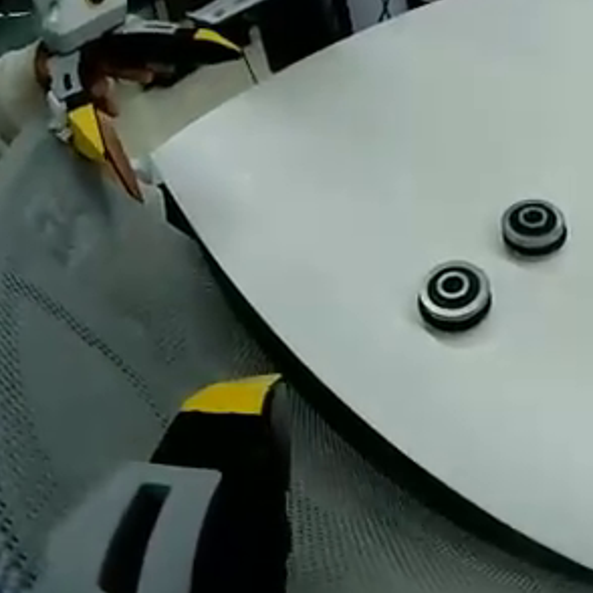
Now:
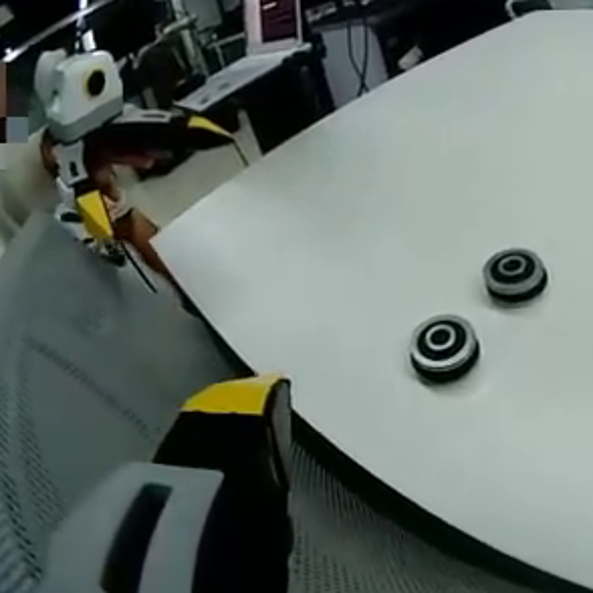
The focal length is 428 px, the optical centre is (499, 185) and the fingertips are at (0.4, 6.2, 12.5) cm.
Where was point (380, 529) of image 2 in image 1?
[374, 486]
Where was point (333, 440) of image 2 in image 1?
[331, 387]
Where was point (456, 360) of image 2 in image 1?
[467, 311]
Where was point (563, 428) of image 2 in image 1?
[572, 396]
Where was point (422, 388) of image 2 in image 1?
[429, 337]
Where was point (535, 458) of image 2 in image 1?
[541, 425]
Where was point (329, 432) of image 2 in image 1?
[326, 379]
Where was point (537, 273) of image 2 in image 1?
[558, 228]
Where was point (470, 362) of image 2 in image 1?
[482, 314]
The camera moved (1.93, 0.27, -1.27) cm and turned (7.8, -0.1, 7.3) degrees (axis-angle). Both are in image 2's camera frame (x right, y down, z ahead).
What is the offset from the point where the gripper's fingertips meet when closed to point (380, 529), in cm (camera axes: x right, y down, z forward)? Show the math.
In image 1: (374, 486)
Lens distortion: too large to triangulate
Depth ≈ 16.8 cm
Right of the camera ≈ -6.4 cm
Down from the camera ≈ 18.6 cm
Offset = (right, down, depth) − fingertips = (-6.4, 18.6, 16.8) − (0.4, 6.2, 12.5) = (-6.8, 12.4, 4.3) cm
Between the fingers? no
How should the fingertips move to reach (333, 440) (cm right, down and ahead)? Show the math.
In image 1: (331, 387)
Lens distortion: too large to triangulate
Depth ≈ 20.8 cm
Right of the camera ≈ -9.9 cm
Down from the camera ≈ 15.3 cm
Offset = (right, down, depth) − fingertips = (-9.9, 15.3, 20.8) − (0.4, 6.2, 12.5) = (-10.3, 9.1, 8.3) cm
Between the fingers? no
